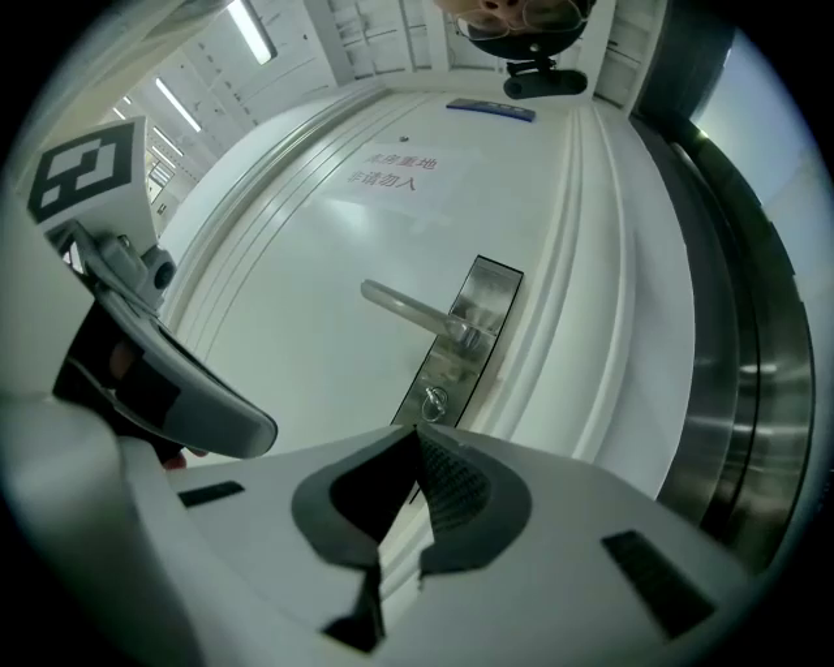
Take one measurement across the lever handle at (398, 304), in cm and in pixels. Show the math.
Real span ≈ 12.1 cm
Opposite edges: (361, 288), (467, 335)
Apparent span = sqrt((467 - 361)^2 + (335 - 288)^2) = 116 px
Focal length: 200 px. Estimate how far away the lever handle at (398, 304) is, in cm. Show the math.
Depth = focal length * real span / apparent span = 200 * 12.1 / 116 = 20.9 cm
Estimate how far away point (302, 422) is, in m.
0.24
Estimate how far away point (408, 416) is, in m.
0.22
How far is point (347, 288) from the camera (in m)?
0.29
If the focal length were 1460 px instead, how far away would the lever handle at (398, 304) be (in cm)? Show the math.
Depth = focal length * real span / apparent span = 1460 * 12.1 / 116 = 152.3 cm
